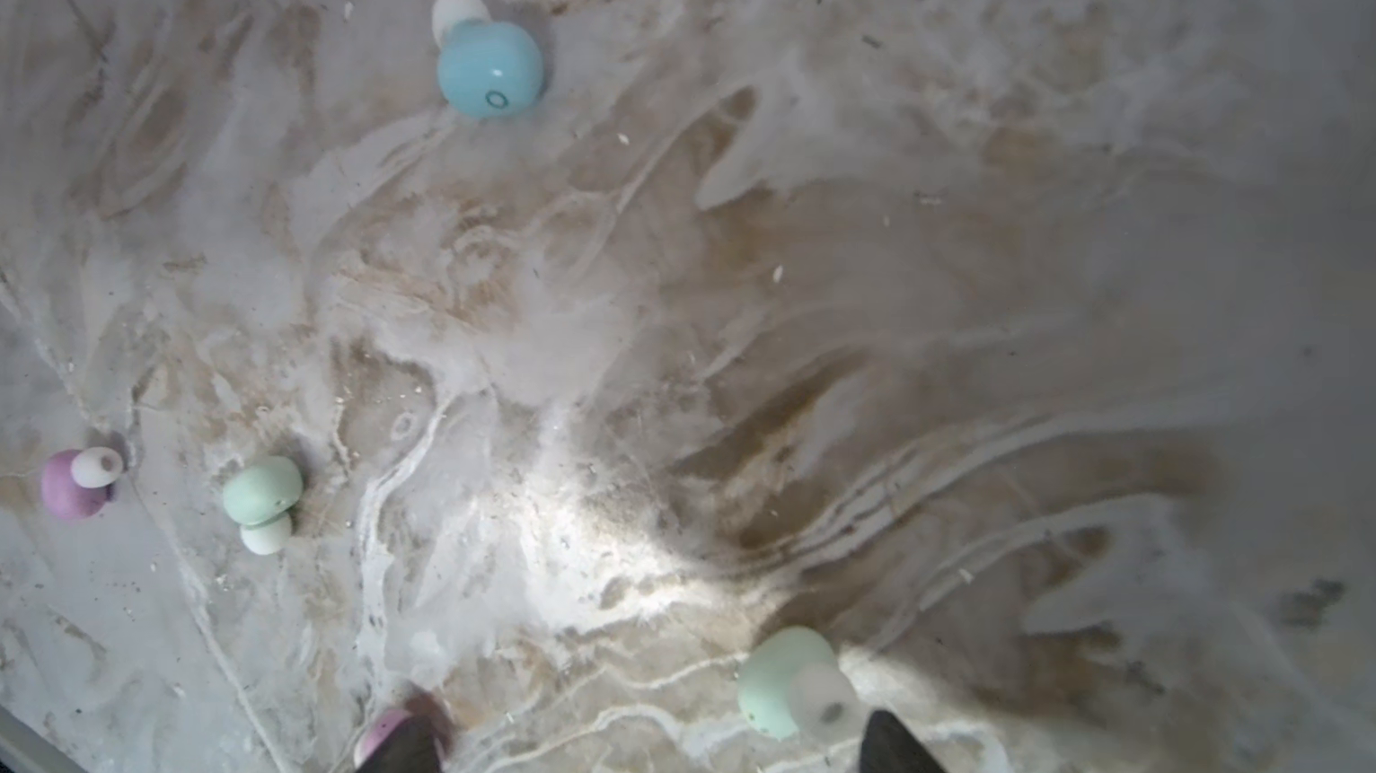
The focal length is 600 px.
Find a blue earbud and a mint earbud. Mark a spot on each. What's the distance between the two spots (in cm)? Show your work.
Blue earbud: at (491, 71), depth ≈ 11.6 cm
Mint earbud: at (787, 691), depth ≈ 11.4 cm
Difference in the image plane ≈ 12.4 cm
Depth difference = 11.6 - 11.4 = 0.2 cm
Total distance = √(difference in the image plane² + depth difference²) = √(12.4² + 0.2²) = 12.4 cm
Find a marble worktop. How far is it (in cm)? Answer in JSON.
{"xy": [1104, 336], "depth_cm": 9.7}
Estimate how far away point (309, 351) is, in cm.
16.1
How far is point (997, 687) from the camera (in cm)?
11.1
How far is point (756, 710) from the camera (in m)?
0.117
